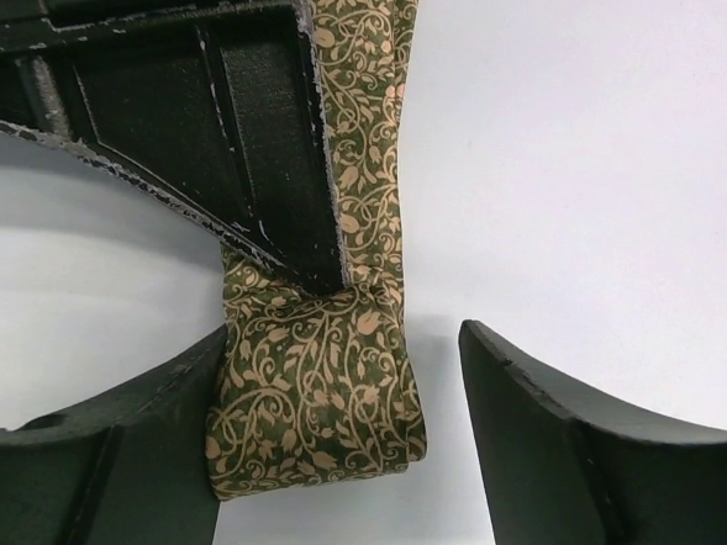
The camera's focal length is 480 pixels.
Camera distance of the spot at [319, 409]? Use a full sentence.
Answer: From the viewpoint of this photo, the spot at [319, 409] is 11.9 cm away.
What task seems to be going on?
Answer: Folding or handling a strip of fabric
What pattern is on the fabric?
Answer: It has pale, curling vines with leaves and flowers on a dark green background.
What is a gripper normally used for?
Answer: Grasping and holding objects
